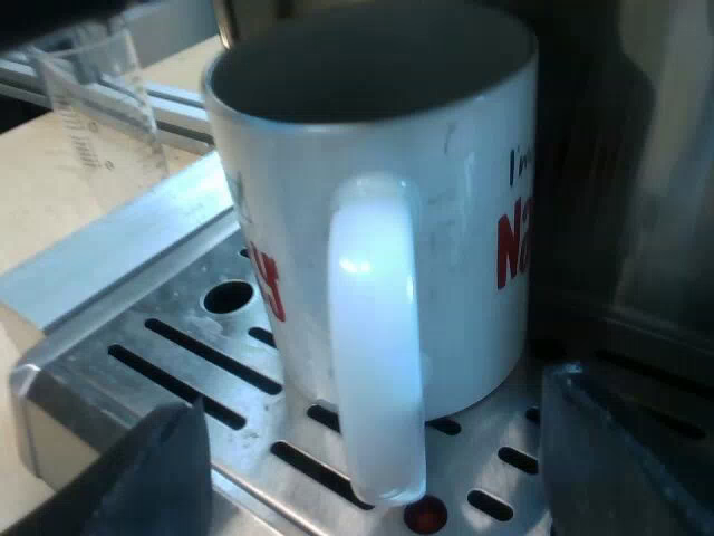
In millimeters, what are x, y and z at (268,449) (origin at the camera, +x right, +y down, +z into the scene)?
(-28, 48, 194)

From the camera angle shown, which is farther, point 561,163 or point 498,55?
point 561,163

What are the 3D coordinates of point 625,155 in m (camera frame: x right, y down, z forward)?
(0.071, -0.034, 0.189)

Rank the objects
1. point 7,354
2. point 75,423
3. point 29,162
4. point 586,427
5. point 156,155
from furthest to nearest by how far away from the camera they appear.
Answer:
point 29,162, point 156,155, point 7,354, point 75,423, point 586,427

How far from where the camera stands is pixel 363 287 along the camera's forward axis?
0.12 metres

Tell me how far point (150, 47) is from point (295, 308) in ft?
1.91

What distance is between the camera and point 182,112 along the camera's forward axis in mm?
467

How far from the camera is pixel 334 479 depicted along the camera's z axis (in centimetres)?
18.4

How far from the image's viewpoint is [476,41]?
6.71 inches

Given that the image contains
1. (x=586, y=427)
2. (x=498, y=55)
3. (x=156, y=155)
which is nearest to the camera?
(x=586, y=427)

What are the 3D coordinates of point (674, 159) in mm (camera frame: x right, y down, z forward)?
(81, -32, 181)

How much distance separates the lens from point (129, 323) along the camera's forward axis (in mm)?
247

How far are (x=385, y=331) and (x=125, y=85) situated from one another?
0.908 ft

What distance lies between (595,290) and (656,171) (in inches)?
1.91

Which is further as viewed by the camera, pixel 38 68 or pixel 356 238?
pixel 38 68

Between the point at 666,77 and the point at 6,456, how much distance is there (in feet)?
0.90

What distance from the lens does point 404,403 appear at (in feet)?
0.42

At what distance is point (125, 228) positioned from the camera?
1.017 ft

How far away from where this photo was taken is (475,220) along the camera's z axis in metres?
0.16

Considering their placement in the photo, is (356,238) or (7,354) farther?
(7,354)

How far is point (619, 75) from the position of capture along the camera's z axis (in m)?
0.18

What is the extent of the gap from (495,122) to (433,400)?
80mm

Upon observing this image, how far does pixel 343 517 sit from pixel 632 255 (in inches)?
4.47
